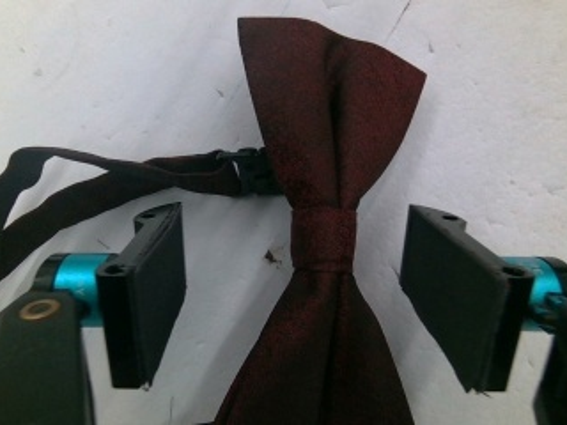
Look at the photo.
How wide is the knot where the fingers would close on it?
=> Best guess: 0.5 inches.
